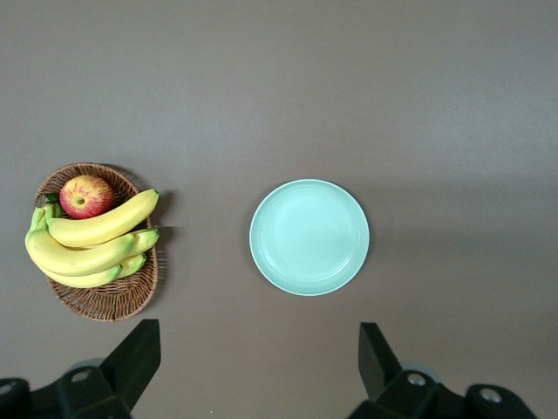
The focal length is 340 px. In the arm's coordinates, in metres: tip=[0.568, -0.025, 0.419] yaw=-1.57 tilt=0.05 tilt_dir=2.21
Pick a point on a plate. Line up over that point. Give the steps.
Plate: pixel (309, 227)
Spot straight below the gripper: (286, 220)
Gap right in the picture: about 0.038 m
Gap up in the picture: about -0.013 m
Picture right, in the arm's axes = (cos(yaw), sin(yaw)) = (cos(-1.57), sin(-1.57)) = (0.001, -1.000)
Picture up, in the arm's axes = (-sin(yaw), cos(yaw)) = (1.000, 0.001)
Move = gap right * picture right + gap up * picture up = 0.038 * (0.001, -1.000) + (-0.013) * (1.000, 0.001) = (-0.013, -0.038) m
Goal = tip + move = (0.568, -0.025) + (-0.013, -0.038) = (0.555, -0.063) m
Length of the move = sqrt((-0.013)^2 + (-0.038)^2) = 0.040 m
Lined up before the move (within 0.02 m)? 0.040 >= 0.02, so no
